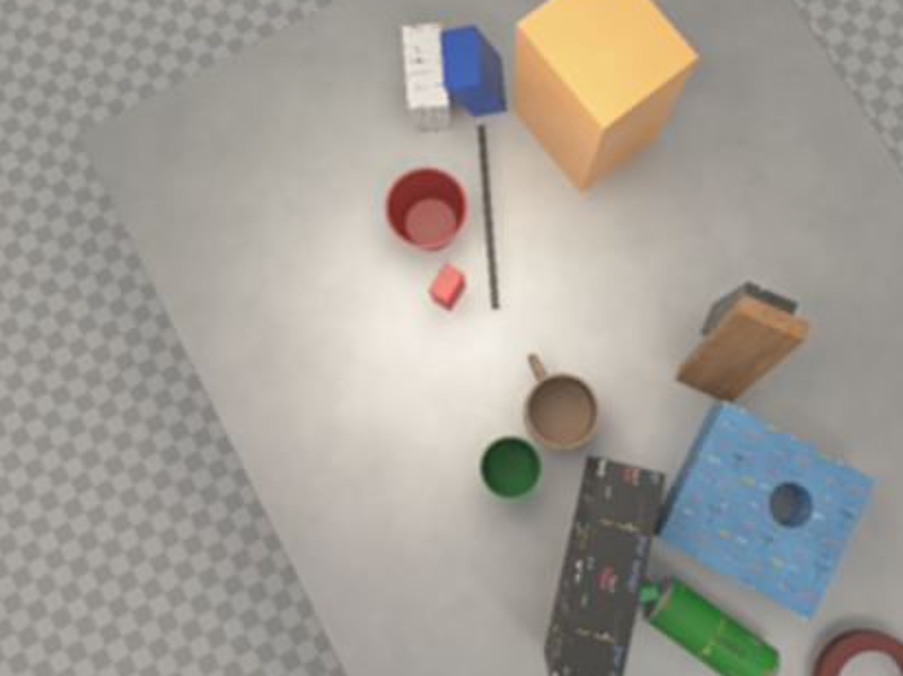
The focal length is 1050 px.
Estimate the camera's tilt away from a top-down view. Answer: 6°.
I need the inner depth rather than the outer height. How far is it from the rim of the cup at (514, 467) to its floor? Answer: 9.1 cm.
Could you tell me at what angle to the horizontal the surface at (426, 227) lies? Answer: 1°.
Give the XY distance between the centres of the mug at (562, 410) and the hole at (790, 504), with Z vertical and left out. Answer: 24.3 cm.
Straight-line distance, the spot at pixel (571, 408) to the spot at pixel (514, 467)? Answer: 8.7 cm.
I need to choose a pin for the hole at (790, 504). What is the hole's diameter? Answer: 4.5 cm.
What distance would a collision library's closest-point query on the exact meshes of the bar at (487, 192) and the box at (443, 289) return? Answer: 2.5 cm.
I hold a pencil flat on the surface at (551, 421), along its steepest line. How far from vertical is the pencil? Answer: 90°.
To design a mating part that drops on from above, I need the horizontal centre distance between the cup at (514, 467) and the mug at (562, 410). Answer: 7.6 cm.
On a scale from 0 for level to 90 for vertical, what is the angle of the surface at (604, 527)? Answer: 0°.
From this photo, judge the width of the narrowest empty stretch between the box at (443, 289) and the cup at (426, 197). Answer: 1.8 cm.
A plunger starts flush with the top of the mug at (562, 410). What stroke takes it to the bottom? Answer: 6.2 cm.
